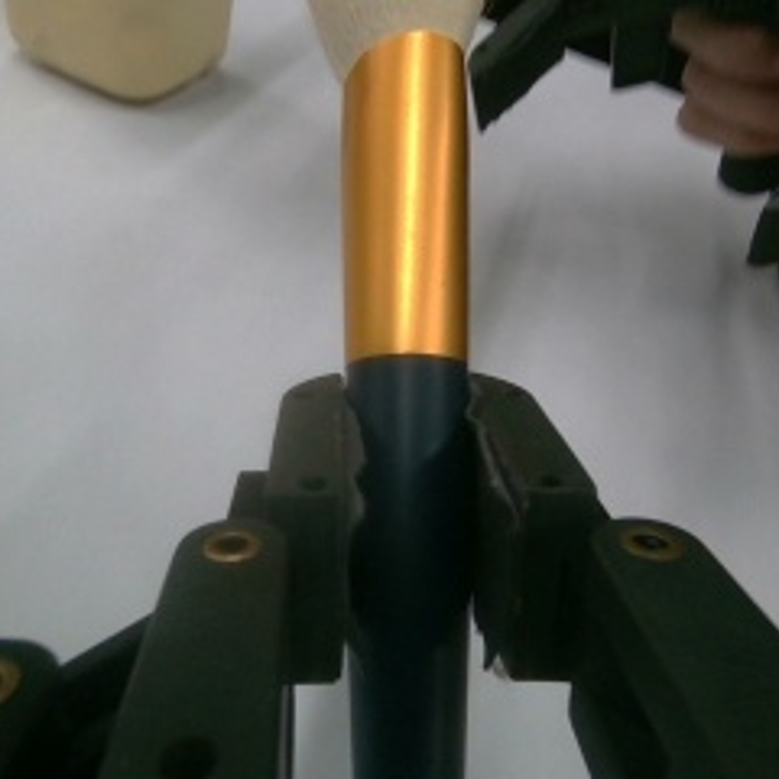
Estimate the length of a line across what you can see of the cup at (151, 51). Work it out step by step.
True span: about 8.9 cm
Edges: (24, 51), (222, 51)
Span in the image = 222 - 24 = 198 px
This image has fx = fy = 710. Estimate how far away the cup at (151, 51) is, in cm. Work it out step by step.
Distance from the camera = focal length * true span / span in the image = 710 * 8.9 / 198 = 31.9 cm
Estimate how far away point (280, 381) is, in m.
0.223
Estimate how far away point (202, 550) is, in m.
0.063
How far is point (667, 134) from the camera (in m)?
0.439
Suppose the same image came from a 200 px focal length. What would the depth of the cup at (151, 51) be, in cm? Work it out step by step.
Distance from the camera = focal length * true span / span in the image = 200 * 8.9 / 198 = 9.0 cm
